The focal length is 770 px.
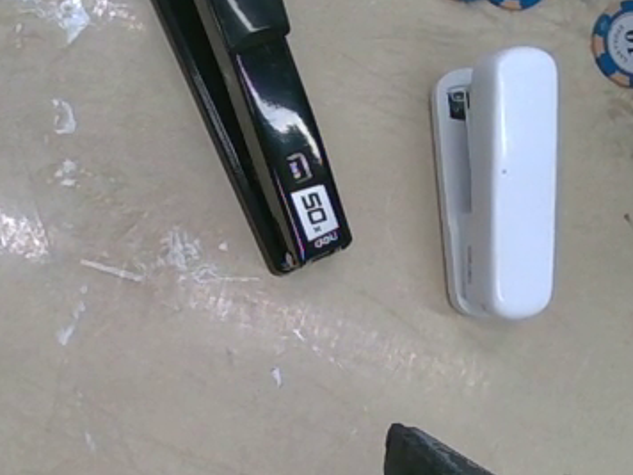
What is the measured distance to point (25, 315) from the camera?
0.29 m

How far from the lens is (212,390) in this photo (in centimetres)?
31.2

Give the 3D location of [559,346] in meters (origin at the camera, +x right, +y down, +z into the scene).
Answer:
(0.108, 0.050, 0.360)

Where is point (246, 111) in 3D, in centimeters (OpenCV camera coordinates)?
(-2.6, -4.5, 28.2)

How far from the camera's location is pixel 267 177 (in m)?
0.29

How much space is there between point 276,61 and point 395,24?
0.09 metres

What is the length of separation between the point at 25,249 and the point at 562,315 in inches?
9.37

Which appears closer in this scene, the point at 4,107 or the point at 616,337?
the point at 4,107

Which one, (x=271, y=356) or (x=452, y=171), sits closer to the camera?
(x=271, y=356)

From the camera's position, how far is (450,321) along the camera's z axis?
34.6 cm

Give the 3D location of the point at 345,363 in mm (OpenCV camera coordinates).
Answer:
(12, 54, 330)

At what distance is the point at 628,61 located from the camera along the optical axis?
381mm

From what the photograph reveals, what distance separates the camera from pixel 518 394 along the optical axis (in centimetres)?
35.2

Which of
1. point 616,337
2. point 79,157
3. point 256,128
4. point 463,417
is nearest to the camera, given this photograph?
point 256,128

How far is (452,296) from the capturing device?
0.34m

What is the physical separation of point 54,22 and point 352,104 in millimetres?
130

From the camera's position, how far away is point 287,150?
28.7cm

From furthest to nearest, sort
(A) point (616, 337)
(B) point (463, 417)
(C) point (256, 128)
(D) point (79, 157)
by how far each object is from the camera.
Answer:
(A) point (616, 337)
(B) point (463, 417)
(D) point (79, 157)
(C) point (256, 128)

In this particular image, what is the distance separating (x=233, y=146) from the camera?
31.7cm

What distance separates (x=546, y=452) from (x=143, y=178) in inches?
8.52

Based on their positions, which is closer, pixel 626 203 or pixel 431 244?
pixel 431 244

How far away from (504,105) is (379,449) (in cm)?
14.8

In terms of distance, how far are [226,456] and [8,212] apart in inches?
5.30
